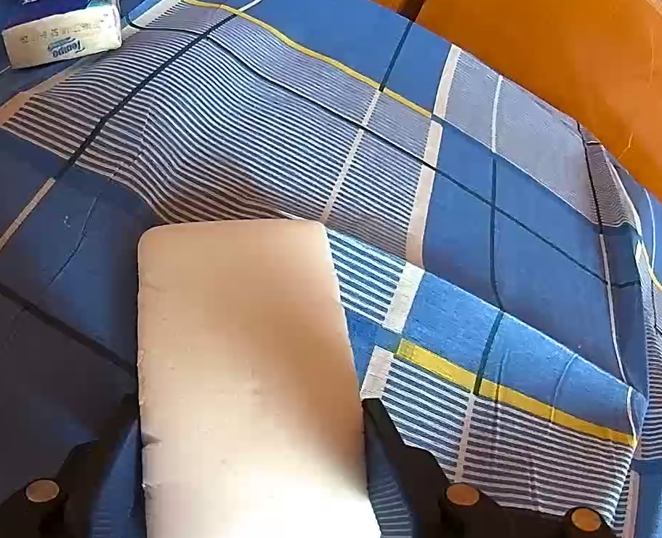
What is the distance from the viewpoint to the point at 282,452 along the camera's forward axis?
0.10 m

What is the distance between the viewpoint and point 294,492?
93 mm

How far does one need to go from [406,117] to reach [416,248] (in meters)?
0.09

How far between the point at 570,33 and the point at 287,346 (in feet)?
1.20

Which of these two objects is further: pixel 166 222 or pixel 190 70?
pixel 190 70

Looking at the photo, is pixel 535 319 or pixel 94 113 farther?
pixel 535 319

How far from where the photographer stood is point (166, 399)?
0.10 m

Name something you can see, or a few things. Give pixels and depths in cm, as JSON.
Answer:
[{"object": "white foam block", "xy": [251, 390], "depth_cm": 10.4}]

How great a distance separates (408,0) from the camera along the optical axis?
33.3cm

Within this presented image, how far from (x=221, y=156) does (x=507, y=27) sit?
298 millimetres

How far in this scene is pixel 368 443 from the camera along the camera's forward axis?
0.10m

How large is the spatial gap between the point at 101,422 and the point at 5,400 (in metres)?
0.03

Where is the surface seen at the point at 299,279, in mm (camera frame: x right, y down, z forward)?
(-9, 3, 122)

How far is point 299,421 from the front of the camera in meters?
0.10

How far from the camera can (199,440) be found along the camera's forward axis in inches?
3.73

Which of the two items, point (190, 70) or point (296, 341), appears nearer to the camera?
point (296, 341)

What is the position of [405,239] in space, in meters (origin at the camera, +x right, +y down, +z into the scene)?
(0.031, -0.012, 0.183)

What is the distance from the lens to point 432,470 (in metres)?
0.09
